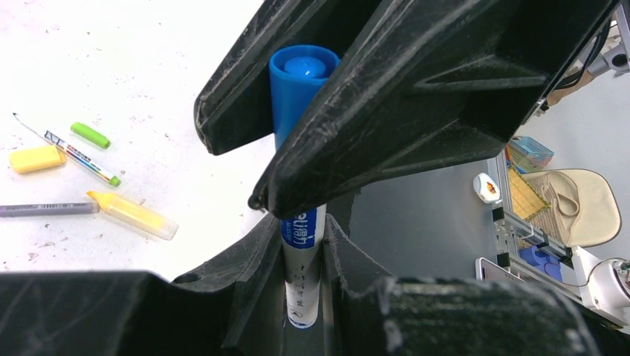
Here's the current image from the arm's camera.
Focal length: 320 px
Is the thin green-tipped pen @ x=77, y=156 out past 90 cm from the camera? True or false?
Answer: false
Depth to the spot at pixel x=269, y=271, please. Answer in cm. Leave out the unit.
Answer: 8.4
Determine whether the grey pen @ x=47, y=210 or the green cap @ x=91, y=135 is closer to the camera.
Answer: grey pen
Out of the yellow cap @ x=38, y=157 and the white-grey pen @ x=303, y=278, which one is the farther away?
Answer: yellow cap
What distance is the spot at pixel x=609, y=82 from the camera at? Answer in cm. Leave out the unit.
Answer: 235.2
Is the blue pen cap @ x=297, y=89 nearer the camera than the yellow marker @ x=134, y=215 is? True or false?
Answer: true
